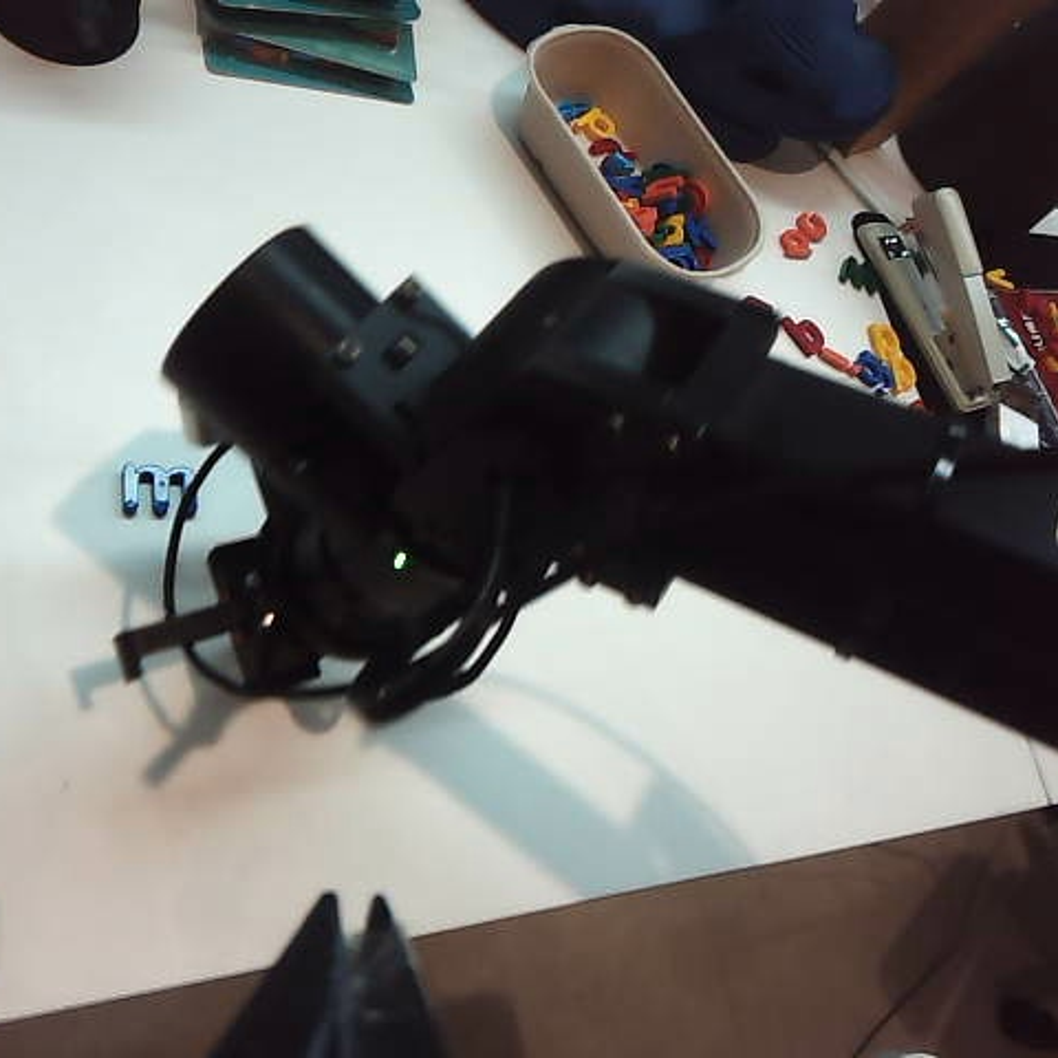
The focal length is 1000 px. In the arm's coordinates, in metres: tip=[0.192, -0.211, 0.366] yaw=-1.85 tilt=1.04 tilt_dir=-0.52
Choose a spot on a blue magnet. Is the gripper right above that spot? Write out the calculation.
Blue magnet: at (157, 488)
Spot straight below the gripper: (68, 1025)
Gap right in the picture ≈ -0.005 m, ignoring height (the point only appears right of the landing spot because of the viewpoint)
Gap up in the picture ≈ 0.223 m
Picture right, in the arm's axes = (cos(yaw), sin(yaw)) = (cos(-1.85), sin(-1.85)) = (-0.276, -0.961)
Picture up, in the arm's axes = (-sin(yaw), cos(yaw)) = (0.961, -0.276)
Move = gap right · picture right + gap up · picture up = -0.005 · (-0.276, -0.961) + 0.223 · (0.961, -0.276) = (0.216, -0.057) m
Target = tip + move = (0.192, -0.211) + (0.216, -0.057) = (0.408, -0.268) m
Distance to move = √(0.216² + (-0.057)²) = 0.223 m
Lined up (within 0.02 m)? 0.223 ≥ 0.02, so no
